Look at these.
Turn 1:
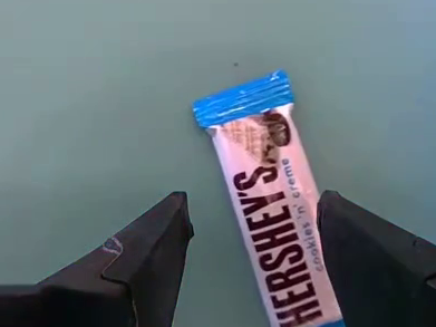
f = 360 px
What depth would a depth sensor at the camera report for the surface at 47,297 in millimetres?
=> 36
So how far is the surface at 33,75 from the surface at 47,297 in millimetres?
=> 127
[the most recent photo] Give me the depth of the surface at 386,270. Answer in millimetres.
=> 71
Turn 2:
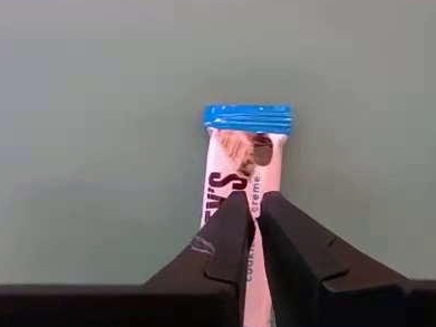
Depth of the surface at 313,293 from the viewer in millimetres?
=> 64
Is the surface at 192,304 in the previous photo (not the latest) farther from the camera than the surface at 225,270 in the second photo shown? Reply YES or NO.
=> YES
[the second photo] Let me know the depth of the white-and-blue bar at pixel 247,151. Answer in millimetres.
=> 132
